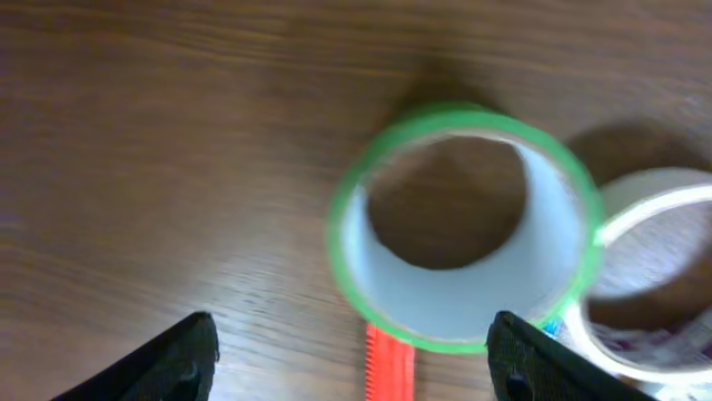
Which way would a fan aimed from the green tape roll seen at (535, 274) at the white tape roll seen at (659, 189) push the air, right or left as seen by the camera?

right

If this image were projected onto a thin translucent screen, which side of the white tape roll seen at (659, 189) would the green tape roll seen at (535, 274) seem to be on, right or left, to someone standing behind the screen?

right

